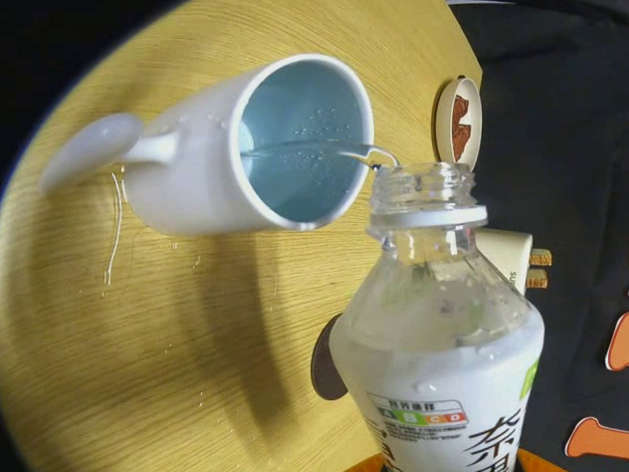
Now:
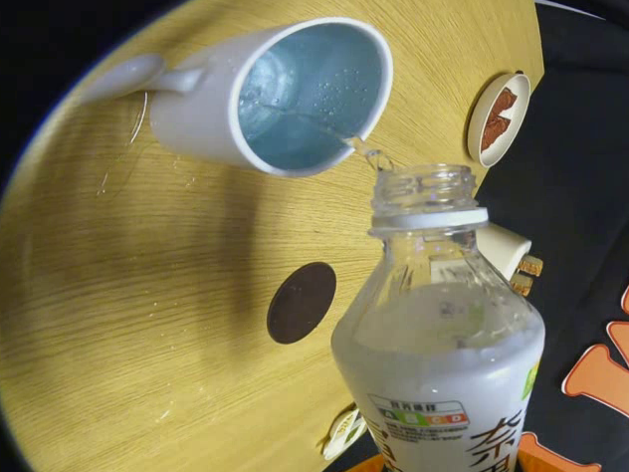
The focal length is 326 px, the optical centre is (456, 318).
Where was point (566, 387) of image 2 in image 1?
[610, 362]
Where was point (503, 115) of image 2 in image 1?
[462, 122]
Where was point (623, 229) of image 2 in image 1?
[611, 198]
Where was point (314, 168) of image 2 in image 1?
[325, 217]
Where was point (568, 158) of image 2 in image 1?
[534, 146]
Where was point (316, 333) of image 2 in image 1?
hidden
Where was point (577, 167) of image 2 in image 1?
[545, 152]
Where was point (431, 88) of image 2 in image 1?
[387, 114]
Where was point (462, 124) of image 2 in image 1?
[430, 142]
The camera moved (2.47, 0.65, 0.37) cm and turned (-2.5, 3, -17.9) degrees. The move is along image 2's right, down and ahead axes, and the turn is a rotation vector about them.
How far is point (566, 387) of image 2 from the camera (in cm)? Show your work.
In image 1: (610, 362)
Lens distortion: too large to triangulate
Depth ≈ 68.7 cm
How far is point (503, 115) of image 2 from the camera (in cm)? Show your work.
In image 1: (462, 122)
Lens distortion: too large to triangulate
Depth ≈ 48.9 cm
